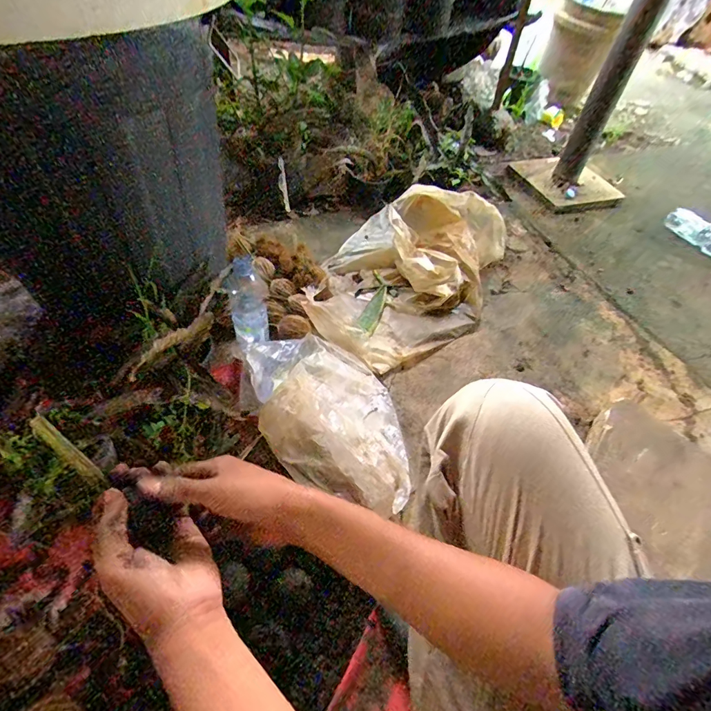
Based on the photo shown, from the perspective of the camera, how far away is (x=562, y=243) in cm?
123.9

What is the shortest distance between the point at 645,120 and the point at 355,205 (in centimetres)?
187.9

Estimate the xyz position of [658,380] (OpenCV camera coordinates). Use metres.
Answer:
(0.675, 0.055, 0.908)

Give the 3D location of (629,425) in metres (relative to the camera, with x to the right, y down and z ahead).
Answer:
(0.486, 0.125, 0.725)

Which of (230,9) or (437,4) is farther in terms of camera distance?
(437,4)

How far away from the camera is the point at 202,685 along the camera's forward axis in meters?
0.259

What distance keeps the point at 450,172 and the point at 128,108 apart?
885 millimetres

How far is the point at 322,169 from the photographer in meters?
1.196

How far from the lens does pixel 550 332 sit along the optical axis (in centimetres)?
96.9

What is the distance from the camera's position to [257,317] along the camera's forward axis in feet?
2.673

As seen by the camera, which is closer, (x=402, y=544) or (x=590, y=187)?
(x=402, y=544)

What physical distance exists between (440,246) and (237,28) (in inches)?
31.58

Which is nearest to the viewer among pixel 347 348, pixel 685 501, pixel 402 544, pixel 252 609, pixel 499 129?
pixel 402 544

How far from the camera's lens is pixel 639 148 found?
69.44 inches

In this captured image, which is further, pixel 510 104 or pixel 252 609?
pixel 510 104

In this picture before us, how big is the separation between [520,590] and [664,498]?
519 mm

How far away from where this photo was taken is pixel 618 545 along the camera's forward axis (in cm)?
34.2

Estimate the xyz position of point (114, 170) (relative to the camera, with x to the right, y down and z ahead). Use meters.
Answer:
(-0.416, -0.319, 0.703)

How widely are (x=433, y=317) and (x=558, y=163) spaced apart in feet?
2.770

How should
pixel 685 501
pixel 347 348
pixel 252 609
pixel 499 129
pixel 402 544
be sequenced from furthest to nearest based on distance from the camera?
pixel 499 129
pixel 347 348
pixel 685 501
pixel 252 609
pixel 402 544

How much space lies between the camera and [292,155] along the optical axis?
1.166 m

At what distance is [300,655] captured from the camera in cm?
53.5

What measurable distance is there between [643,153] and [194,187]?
1.956m
